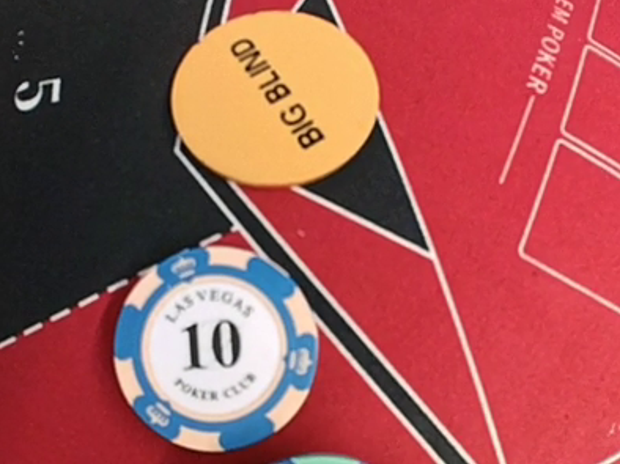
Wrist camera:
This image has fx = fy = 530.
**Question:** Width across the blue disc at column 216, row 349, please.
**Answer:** Approximately 3.9 cm

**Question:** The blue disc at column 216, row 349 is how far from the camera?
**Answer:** Approximately 9.9 cm

